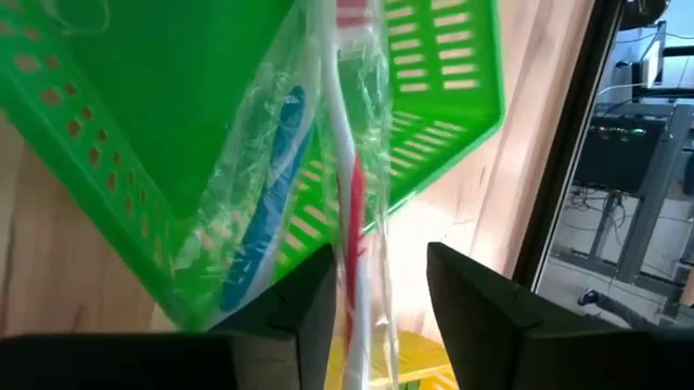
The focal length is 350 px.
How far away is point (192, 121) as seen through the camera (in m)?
0.124

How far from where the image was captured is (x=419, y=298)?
9.82 inches

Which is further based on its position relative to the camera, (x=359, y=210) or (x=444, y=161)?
(x=444, y=161)

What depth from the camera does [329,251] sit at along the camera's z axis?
9.7 cm

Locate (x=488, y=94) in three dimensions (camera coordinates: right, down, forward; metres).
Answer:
(0.057, -0.043, 0.149)

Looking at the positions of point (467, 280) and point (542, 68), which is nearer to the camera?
point (467, 280)

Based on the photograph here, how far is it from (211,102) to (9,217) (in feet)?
0.222

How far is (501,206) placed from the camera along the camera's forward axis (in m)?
0.297

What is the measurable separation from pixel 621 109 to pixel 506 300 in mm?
1508

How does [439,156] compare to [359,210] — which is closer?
[359,210]

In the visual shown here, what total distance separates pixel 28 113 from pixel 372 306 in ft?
0.275

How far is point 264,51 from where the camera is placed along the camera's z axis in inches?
5.29

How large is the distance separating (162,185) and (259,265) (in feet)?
0.184

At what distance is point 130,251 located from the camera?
0.250ft

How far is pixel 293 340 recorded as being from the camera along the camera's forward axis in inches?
2.18

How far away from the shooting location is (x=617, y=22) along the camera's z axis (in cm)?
31.1

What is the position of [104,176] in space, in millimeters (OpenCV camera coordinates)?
(-56, -4, 78)

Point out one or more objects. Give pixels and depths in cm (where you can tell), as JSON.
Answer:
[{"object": "clear-wrapped toothbrush", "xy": [352, 163]}, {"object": "green basket", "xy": [445, 108], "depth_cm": 16.1}]
